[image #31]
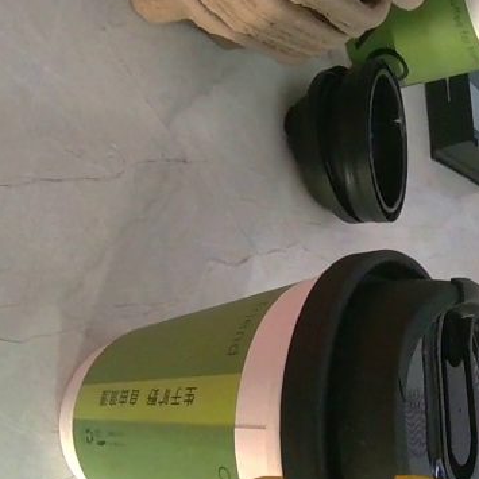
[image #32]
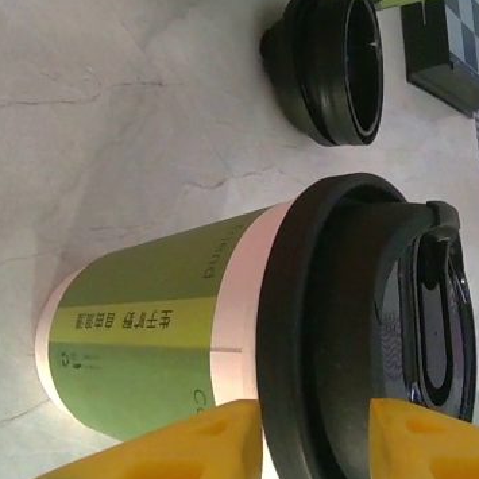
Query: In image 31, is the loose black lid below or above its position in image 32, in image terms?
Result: below
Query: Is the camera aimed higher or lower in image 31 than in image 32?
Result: higher
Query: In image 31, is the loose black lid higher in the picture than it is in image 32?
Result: no
